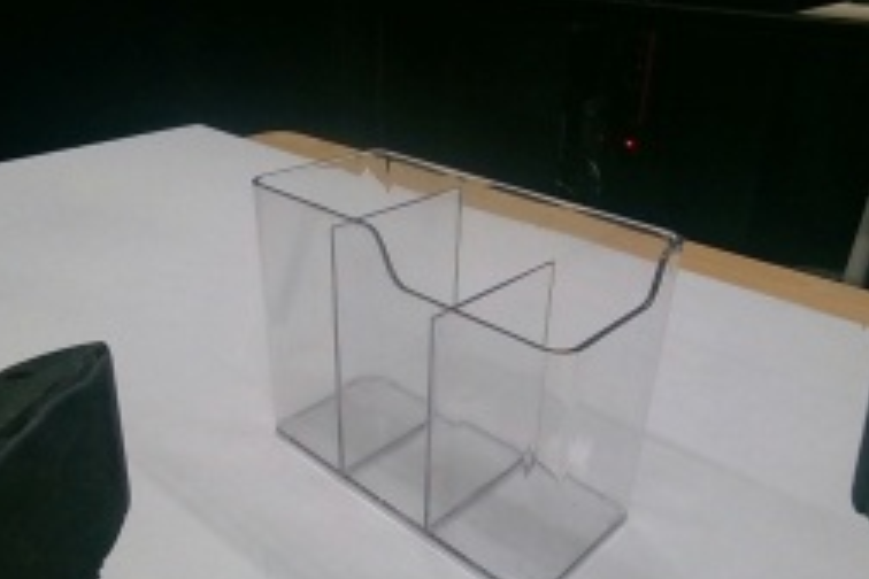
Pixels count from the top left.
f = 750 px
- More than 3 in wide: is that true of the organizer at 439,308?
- yes
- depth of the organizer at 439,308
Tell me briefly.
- The organizer at 439,308 lies at roughly 7.9 in from the camera.
